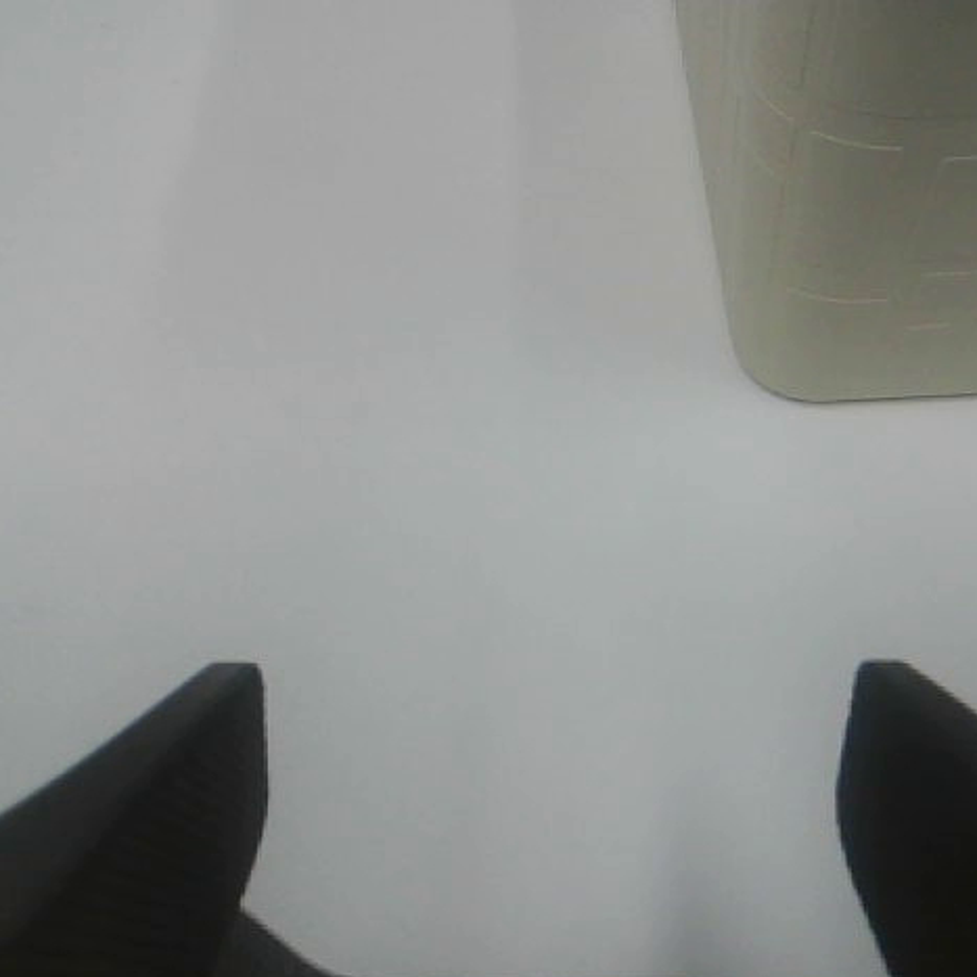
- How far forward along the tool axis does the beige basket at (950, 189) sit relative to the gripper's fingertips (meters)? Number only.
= 0.219
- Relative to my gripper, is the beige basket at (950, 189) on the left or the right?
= right
